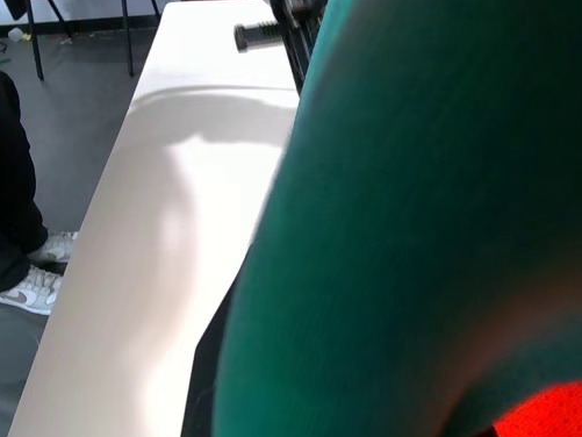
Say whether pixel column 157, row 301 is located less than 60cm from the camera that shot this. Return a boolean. True
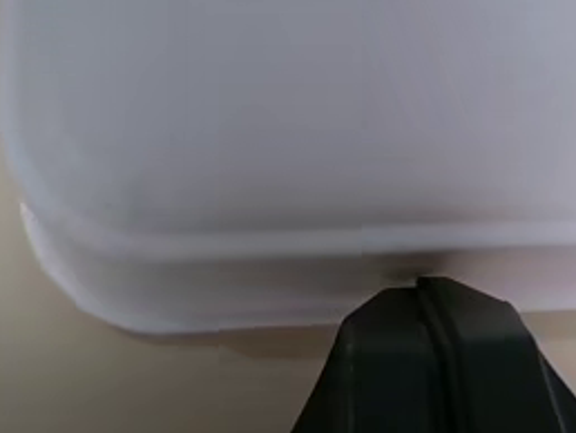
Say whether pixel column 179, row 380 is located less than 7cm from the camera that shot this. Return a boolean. False
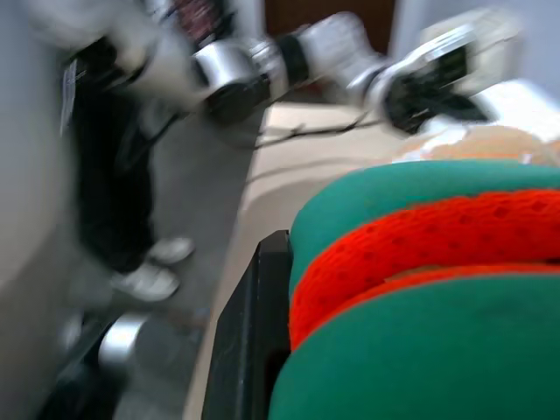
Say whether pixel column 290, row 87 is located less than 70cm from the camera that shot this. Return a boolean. True
